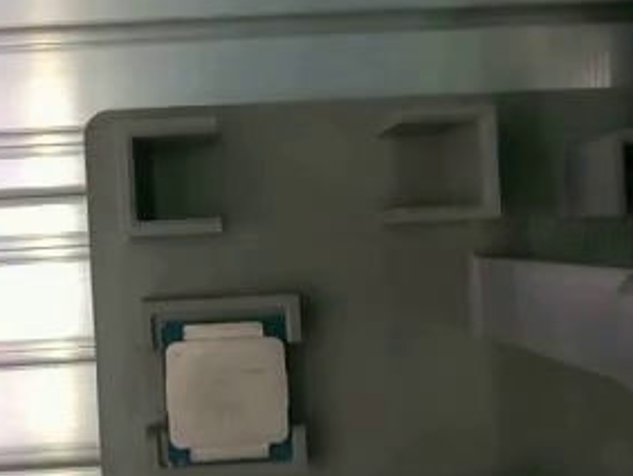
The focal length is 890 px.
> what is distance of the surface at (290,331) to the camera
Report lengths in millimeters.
~321 millimeters.
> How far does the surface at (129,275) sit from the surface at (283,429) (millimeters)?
~79 millimeters.
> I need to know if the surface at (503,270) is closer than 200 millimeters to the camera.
Nope.
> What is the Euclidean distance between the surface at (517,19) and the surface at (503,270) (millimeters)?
~103 millimeters.
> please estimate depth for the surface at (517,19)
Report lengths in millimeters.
~351 millimeters.
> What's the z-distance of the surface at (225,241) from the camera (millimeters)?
~329 millimeters.
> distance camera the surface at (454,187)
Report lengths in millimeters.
~330 millimeters.
